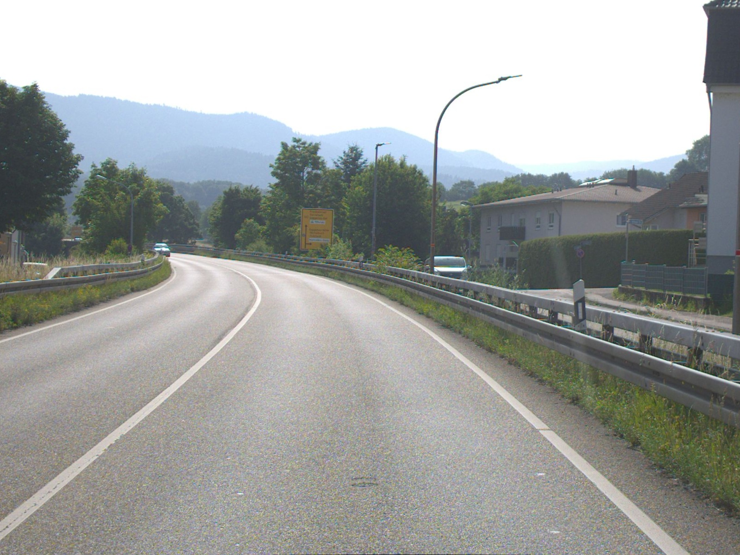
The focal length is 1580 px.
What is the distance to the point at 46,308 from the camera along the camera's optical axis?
32.0 metres

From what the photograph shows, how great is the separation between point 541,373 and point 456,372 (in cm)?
123

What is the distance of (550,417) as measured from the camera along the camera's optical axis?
581 inches

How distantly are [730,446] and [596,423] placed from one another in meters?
4.06

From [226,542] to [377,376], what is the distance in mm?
10890

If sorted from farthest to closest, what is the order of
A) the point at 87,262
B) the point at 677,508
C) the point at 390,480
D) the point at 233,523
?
the point at 87,262, the point at 390,480, the point at 677,508, the point at 233,523

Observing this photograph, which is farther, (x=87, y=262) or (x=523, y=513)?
(x=87, y=262)

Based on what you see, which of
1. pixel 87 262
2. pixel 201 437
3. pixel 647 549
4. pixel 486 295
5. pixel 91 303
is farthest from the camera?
pixel 87 262

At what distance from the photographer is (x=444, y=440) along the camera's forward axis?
13.0m

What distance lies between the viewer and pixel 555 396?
55.8 feet

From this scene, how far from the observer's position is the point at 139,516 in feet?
30.1

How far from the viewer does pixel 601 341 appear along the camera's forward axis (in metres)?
16.5

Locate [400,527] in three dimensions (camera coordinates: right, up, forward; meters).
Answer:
(0.17, -1.39, 8.89)

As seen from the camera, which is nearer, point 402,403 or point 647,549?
point 647,549

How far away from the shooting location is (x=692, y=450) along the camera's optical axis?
10.8m

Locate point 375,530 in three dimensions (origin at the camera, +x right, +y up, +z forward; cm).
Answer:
(3, -140, 882)

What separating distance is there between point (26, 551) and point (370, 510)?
7.26 feet

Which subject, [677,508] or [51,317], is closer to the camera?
[677,508]

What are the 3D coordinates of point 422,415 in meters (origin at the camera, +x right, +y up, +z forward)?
(0.50, -1.30, 15.04)

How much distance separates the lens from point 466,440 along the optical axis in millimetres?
13011

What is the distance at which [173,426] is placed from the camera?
1386cm

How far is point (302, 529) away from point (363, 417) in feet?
19.4

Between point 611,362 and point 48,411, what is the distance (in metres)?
5.46
